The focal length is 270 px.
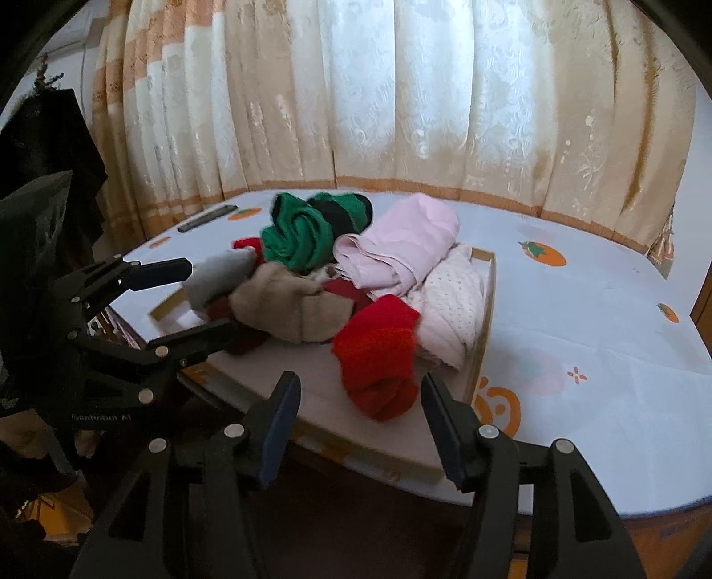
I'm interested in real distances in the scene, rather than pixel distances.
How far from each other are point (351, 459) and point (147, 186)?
1.506 meters

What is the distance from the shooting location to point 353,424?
0.596ft

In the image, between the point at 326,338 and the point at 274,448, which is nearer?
the point at 274,448

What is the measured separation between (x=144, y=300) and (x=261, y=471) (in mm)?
406

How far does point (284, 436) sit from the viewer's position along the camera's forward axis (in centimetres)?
8.4

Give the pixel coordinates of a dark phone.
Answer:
[207,218]

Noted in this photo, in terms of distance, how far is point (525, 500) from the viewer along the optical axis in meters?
0.115

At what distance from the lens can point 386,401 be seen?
165 mm

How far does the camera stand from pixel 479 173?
1.692 feet

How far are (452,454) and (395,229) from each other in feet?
0.773

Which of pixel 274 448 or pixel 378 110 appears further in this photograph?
pixel 378 110

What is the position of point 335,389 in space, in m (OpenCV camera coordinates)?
(-0.019, 0.065, 0.206)

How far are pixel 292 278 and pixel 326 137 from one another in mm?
547

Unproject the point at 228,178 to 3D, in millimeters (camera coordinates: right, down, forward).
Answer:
(-454, -446, 800)

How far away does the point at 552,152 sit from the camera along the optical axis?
39.3 cm

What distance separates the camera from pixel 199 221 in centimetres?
60.4

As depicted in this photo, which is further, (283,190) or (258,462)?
(283,190)

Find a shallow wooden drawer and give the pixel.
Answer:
(483,307)

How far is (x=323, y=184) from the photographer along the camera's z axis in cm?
70.9
